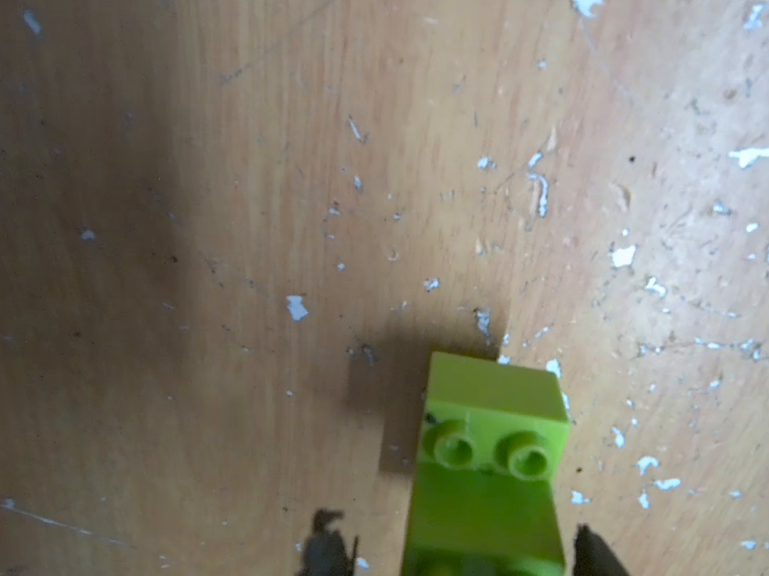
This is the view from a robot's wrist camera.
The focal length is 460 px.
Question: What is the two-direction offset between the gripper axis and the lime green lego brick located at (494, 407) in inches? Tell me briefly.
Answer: Adjust 0.3 inches right and 1.1 inches up.

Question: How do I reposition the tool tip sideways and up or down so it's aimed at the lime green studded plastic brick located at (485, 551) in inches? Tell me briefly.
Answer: Move the gripper 0.2 inches right and 0.4 inches up.

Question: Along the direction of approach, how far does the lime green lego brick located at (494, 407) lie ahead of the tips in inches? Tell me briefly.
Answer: 0.5 inches ahead.

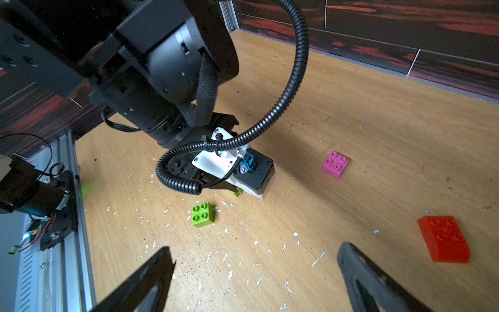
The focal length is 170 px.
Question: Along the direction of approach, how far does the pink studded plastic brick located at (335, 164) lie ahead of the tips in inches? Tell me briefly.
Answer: 7.7 inches ahead.

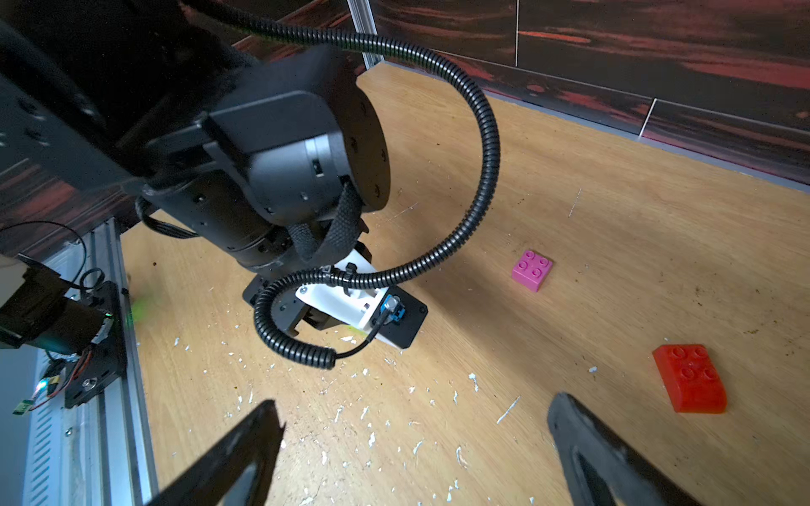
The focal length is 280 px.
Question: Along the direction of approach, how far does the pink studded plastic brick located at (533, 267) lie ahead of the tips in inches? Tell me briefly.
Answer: 8.4 inches ahead.

